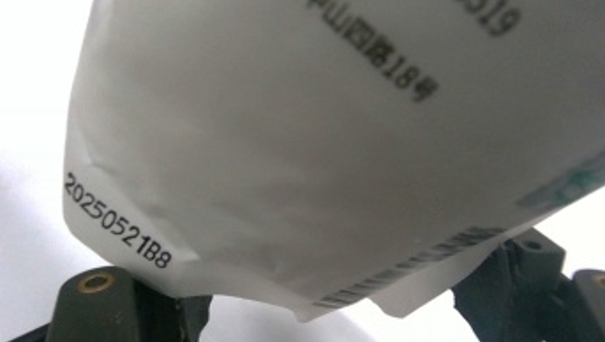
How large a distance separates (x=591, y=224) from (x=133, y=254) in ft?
0.689

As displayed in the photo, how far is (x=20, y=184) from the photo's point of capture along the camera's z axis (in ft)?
0.484

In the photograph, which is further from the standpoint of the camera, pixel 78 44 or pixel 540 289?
pixel 78 44

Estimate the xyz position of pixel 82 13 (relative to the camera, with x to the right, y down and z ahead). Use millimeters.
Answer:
(-146, -105, 253)

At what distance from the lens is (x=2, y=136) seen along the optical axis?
0.164 metres

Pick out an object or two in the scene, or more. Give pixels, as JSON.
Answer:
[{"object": "pouch", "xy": [318, 150]}]

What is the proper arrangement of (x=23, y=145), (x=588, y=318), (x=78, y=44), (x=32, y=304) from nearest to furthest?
(x=588, y=318) < (x=32, y=304) < (x=23, y=145) < (x=78, y=44)

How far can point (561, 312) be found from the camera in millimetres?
64

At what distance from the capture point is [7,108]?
0.177 meters

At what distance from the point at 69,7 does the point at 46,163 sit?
15.2cm

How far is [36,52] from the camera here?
212mm

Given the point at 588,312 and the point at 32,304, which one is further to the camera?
the point at 32,304

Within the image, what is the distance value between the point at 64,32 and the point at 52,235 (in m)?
0.156

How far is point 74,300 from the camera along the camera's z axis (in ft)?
0.197

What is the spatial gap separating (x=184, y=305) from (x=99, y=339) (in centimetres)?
1.9

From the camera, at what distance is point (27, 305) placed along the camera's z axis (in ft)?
0.380

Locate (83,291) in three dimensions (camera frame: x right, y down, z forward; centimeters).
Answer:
(-3.7, 2.0, 6.3)

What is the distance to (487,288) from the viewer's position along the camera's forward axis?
0.075 metres
